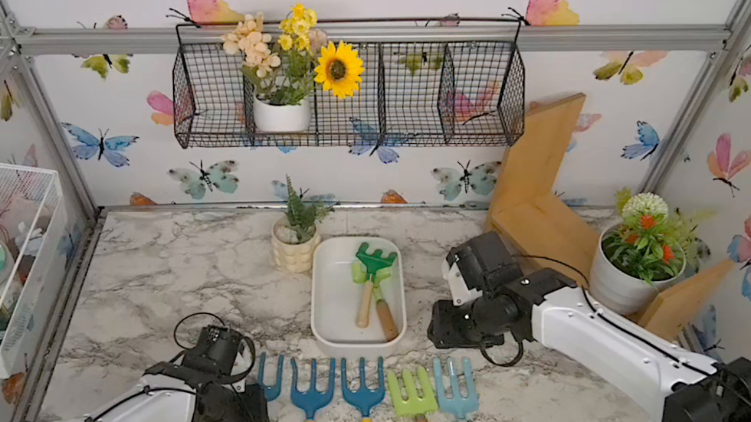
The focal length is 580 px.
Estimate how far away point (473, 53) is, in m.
0.95
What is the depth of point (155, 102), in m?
1.07
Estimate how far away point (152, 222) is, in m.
1.22
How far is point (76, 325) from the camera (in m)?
1.05
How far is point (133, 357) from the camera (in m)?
1.01
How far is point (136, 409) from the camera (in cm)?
56.2
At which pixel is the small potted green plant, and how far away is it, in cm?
(295, 236), 112.2 cm
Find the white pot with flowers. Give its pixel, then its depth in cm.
(282, 70), 88.0 cm
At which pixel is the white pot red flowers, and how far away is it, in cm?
(648, 244), 83.7 cm
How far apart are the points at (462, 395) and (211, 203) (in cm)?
67.1
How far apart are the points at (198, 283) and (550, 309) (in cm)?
69.2
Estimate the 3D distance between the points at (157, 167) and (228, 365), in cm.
59.0
